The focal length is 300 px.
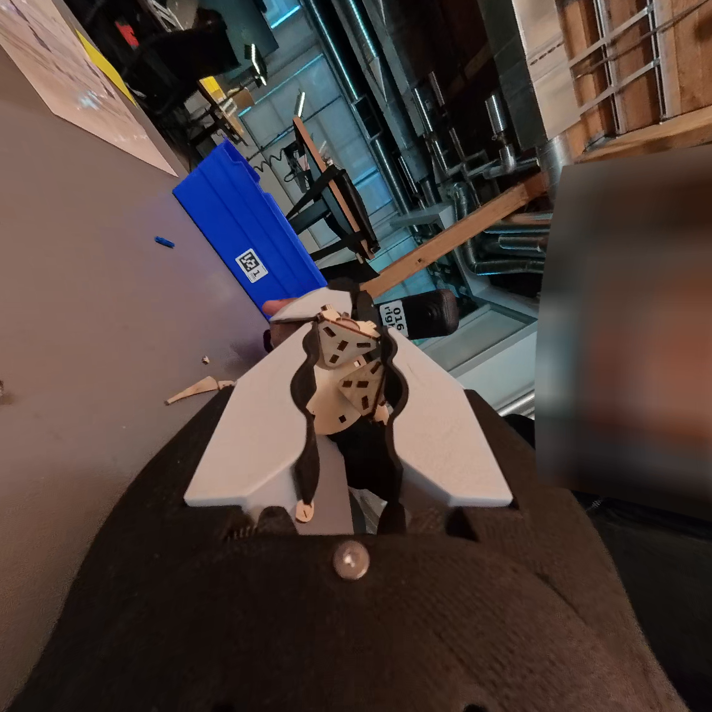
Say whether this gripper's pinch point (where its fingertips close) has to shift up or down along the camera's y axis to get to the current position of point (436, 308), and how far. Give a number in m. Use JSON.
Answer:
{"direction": "up", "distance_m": 0.031}

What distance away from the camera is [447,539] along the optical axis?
0.05 metres

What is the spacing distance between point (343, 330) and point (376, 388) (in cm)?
3.2

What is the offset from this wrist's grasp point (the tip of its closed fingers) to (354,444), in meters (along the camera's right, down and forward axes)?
(-0.003, 0.146, 0.294)

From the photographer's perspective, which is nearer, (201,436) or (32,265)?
(201,436)

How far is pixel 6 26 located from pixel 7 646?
0.46 meters

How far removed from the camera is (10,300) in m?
0.14

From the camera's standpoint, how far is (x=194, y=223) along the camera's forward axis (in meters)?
0.42

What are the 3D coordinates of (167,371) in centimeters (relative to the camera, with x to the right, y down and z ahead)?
(-12.9, 1.1, 20.4)

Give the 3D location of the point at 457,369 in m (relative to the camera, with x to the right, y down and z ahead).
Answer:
(1.110, 0.144, 3.258)

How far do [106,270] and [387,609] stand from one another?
258mm

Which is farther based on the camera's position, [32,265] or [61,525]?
[32,265]

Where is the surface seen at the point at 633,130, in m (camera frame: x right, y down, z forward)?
(2.250, -1.824, 2.418)

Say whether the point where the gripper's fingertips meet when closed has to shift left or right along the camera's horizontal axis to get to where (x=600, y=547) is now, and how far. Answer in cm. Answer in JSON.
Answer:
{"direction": "right", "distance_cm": 4.6}

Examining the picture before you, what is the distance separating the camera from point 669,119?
84.96 inches

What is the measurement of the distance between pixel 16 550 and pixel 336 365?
12.6cm

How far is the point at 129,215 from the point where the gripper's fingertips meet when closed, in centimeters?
26.3

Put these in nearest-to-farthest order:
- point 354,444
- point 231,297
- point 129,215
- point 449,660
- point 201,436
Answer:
point 449,660
point 201,436
point 129,215
point 231,297
point 354,444

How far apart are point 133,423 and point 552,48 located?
3093 mm

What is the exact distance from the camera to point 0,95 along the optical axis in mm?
206

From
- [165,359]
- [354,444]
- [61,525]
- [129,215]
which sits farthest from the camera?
[354,444]

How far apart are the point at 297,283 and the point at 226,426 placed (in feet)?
1.28

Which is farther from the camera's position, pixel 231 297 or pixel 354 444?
pixel 354 444

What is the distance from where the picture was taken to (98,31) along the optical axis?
58.26 inches

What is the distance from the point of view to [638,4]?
2003 millimetres

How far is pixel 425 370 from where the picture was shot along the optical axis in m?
0.10

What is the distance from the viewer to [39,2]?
354 millimetres
